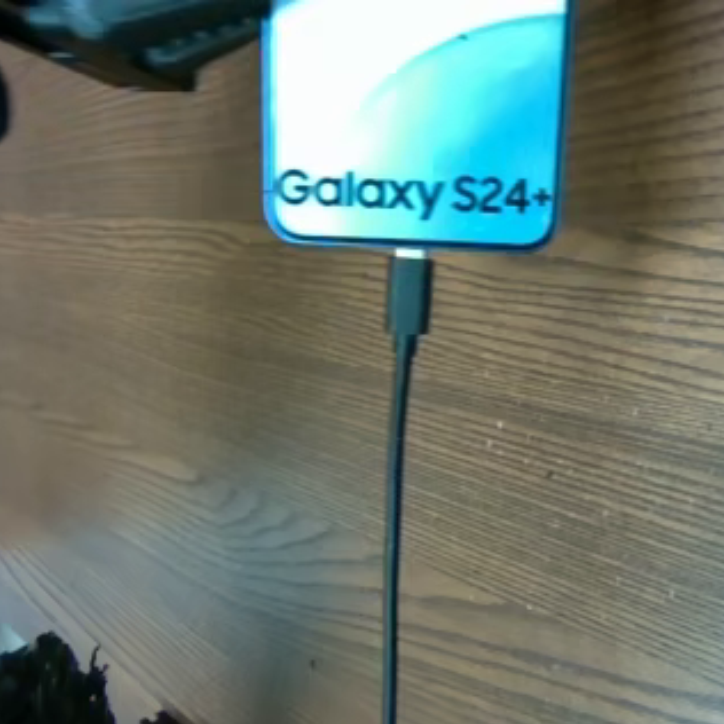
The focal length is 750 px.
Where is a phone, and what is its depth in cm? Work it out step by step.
Location: (415, 83)
Edge pixels: (264, 124), (562, 124)
Size in the image = 562 - 264 = 298 px
Real size ≈ 7.2 cm
Depth = focal length × real size / size in the image = 750 × 7.2 / 298 = 18.1 cm
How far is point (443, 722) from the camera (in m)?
0.365
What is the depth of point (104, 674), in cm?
62.0
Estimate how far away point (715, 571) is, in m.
0.266
